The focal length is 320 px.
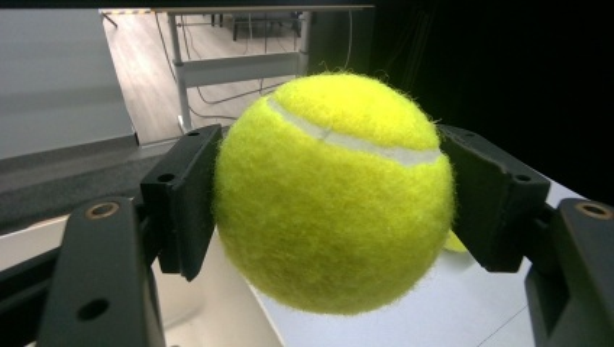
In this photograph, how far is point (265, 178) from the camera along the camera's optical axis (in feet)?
0.200

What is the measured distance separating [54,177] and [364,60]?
1.729m

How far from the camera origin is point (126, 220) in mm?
67

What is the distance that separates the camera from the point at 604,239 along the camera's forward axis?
0.061m

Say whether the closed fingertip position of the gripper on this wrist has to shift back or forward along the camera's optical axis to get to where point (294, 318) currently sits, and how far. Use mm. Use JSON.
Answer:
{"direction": "forward", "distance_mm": 212}

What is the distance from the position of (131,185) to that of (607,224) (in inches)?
65.70

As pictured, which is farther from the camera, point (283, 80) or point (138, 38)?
point (138, 38)

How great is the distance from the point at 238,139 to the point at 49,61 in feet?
5.834

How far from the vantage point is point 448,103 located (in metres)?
1.546

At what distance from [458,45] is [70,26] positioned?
1.728m

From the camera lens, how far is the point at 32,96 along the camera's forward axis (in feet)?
4.577

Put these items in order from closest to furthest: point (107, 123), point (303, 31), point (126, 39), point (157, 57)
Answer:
1. point (107, 123)
2. point (303, 31)
3. point (157, 57)
4. point (126, 39)

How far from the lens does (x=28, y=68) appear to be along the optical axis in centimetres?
134.2

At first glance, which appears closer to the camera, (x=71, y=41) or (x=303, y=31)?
(x=71, y=41)

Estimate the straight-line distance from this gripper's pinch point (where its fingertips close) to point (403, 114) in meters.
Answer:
0.048

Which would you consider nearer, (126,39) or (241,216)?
(241,216)

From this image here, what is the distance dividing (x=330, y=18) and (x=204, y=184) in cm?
214.2

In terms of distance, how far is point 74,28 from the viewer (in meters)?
1.369

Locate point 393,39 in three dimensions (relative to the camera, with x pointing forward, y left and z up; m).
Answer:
(1.660, -0.458, 0.711)

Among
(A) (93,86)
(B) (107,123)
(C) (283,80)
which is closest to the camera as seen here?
(A) (93,86)

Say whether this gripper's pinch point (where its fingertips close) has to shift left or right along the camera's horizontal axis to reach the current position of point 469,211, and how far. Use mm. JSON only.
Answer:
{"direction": "right", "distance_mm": 40}

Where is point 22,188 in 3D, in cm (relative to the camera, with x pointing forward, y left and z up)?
(139.6, 127.3, -6.8)

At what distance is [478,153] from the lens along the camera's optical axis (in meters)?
0.082

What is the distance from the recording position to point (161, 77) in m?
2.517

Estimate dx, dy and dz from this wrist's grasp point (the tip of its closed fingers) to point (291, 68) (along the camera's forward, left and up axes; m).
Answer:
(1.961, 0.103, 0.687)

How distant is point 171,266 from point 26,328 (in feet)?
0.094

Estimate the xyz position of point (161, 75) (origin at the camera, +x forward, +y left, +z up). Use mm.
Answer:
(2553, 1186, 798)
